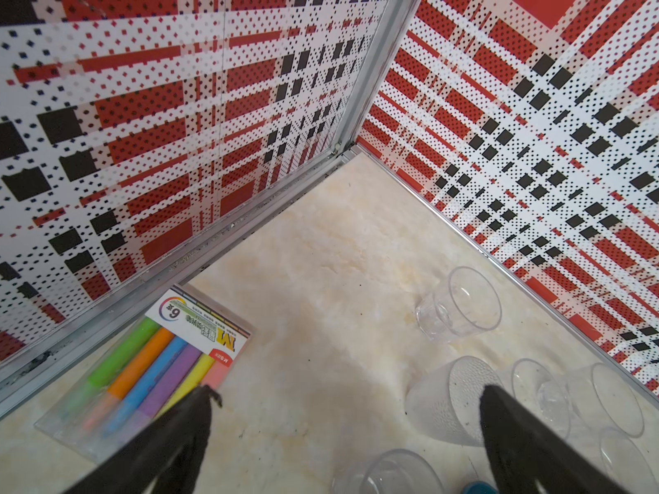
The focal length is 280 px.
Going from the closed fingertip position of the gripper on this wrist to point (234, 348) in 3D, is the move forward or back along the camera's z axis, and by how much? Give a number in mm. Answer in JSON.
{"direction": "forward", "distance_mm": 201}

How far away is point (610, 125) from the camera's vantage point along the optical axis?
0.378 m

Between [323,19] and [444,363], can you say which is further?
[444,363]

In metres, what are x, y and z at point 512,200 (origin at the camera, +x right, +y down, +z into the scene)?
(0.355, -0.085, 0.516)

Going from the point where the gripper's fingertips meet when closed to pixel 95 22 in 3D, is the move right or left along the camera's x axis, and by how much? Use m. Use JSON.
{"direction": "left", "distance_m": 0.143}

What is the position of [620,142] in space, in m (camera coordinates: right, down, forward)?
(0.429, -0.145, 0.382)

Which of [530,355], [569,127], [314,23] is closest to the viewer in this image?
[314,23]

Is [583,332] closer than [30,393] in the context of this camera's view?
No

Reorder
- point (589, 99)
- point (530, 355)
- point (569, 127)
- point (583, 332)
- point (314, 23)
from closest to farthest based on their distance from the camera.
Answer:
point (314, 23) < point (589, 99) < point (569, 127) < point (530, 355) < point (583, 332)

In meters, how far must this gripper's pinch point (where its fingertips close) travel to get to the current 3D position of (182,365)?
0.240

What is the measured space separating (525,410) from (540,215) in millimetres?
553

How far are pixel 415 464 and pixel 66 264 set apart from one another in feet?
1.167

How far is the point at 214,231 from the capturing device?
429 mm

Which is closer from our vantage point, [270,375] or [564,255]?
[270,375]

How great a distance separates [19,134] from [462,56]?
52.4cm

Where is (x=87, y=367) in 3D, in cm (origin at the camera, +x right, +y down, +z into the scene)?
(-21.8, 10.1, 26.5)

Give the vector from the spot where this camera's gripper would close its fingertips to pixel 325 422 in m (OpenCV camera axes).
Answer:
(-0.008, 0.130, 0.212)

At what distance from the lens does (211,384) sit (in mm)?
278

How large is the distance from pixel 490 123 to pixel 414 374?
0.407 metres

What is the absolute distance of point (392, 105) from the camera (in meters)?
0.535

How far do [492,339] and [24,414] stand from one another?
0.560 metres

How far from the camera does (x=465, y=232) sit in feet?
1.982

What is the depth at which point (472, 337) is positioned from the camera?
43.7cm

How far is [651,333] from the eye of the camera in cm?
50.6

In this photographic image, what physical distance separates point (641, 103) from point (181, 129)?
573 millimetres

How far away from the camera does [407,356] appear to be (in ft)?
1.251

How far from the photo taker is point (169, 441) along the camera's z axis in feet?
0.252
